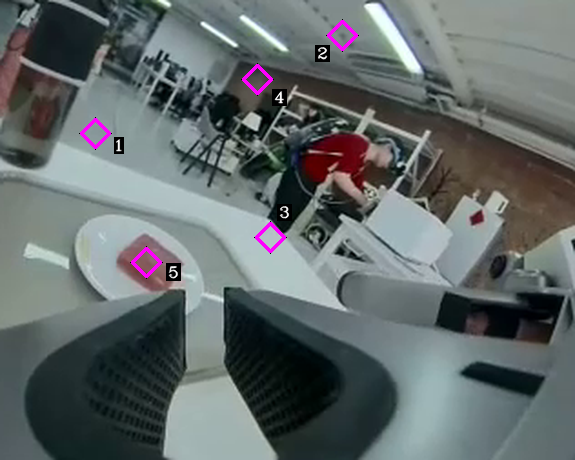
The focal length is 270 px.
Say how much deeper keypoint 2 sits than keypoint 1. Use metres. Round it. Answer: 1.6
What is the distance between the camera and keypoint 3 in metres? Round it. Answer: 0.7
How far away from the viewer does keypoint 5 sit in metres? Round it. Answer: 0.3
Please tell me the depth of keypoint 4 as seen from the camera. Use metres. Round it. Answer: 4.8
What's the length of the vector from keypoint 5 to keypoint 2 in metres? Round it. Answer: 4.8
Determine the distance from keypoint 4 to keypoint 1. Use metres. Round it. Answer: 3.6
